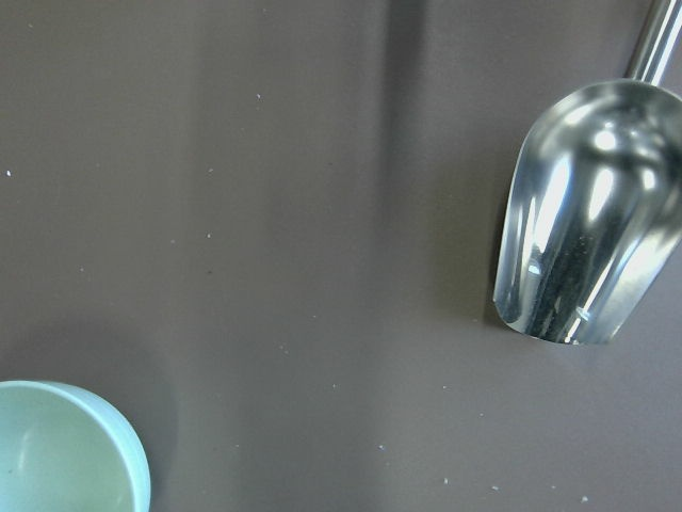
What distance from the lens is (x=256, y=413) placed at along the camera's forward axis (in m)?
0.309

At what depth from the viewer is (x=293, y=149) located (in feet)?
1.033

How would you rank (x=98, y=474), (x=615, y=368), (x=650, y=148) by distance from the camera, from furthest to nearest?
(x=98, y=474) > (x=615, y=368) > (x=650, y=148)

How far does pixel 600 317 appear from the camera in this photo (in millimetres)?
275

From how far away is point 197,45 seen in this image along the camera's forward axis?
32.4cm

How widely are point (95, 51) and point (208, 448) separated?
27.1cm

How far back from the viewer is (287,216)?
31.3cm

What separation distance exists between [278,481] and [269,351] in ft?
0.263

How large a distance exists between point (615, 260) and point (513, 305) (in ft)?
0.197

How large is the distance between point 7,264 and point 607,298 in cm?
37.4

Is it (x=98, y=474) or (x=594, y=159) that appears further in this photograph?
(x=98, y=474)

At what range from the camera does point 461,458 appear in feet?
0.974

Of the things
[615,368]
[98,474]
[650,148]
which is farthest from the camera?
[98,474]

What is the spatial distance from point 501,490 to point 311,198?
0.691 ft

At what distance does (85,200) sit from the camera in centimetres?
32.5

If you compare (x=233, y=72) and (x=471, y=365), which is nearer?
(x=471, y=365)

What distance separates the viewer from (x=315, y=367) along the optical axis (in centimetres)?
30.7

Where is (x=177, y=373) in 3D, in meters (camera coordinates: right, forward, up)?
(-0.105, 0.314, -0.076)

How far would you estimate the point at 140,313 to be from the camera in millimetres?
318

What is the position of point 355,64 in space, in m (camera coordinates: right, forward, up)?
(0.008, 0.314, 0.121)

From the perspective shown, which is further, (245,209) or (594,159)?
(245,209)

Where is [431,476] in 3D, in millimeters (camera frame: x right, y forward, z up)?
(54, 298, -134)

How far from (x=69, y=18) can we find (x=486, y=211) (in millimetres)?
305
